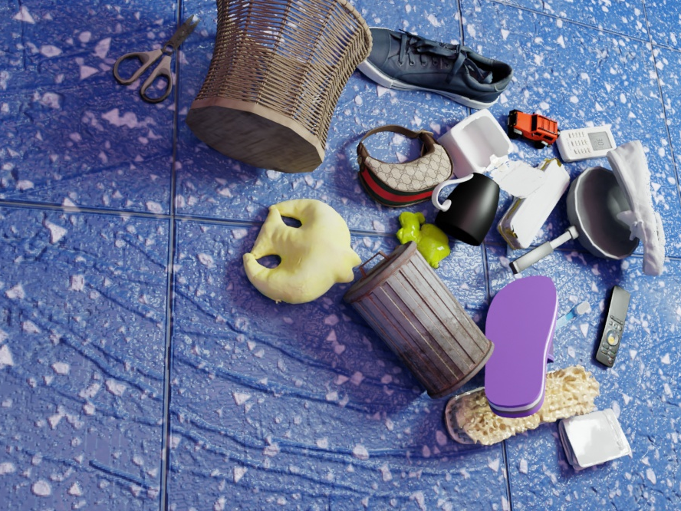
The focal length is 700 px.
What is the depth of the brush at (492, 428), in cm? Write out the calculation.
Opposite edges: (446, 425), (599, 387)
Actual span across the view ≈ 24.6 cm
Span in pixels = sqrt((599 - 446)^2 + (425 - 387)^2) = 158 px
Distance from the camera = focal length * actual span / span in pixels = 700 * 24.6 / 158 = 109.0 cm
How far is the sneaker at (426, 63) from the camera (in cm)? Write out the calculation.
Opposite edges: (370, 52), (506, 86)
Actual span across the view ≈ 23.6 cm
Span in pixels = sqrt((506 - 370)^2 + (86 - 52)^2) = 140 px
Distance from the camera = focal length * actual span / span in pixels = 700 * 23.6 / 140 = 118.0 cm
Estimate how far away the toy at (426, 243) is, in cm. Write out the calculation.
Opposite edges: (399, 214), (448, 255)
Actual span across the view ≈ 10.0 cm
Span in pixels = sqrt((448 - 399)^2 + (255 - 214)^2) = 64 px
Distance from the camera = focal length * actual span / span in pixels = 700 * 10.0 / 64 = 109.4 cm
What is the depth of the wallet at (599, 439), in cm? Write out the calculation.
Opposite edges: (562, 447), (621, 429)
Actual span across the view ≈ 10.2 cm
Span in pixels = sqrt((621 - 562)^2 + (447 - 429)^2) = 62 px
Distance from the camera = focal length * actual span / span in pixels = 700 * 10.2 / 62 = 115.2 cm
